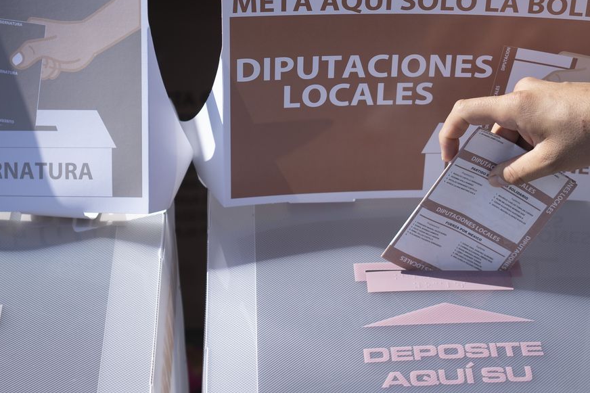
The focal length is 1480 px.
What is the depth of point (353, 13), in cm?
130.4
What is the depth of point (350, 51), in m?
1.313
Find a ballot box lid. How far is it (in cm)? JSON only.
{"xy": [434, 339], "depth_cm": 124.5}
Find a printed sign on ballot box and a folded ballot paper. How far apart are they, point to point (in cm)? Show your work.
Printed sign on ballot box: at (409, 74), depth ~ 132.6 cm
Folded ballot paper: at (477, 213), depth ~ 127.1 cm
Difference across the image ~ 13.6 cm
Depth difference = 132.6 - 127.1 = 5.5 cm
Total distance = sqrt(difference across the image**2 + depth difference**2) = sqrt(13.6**2 + 5.5**2) = 14.7 cm
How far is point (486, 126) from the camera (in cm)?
125.9
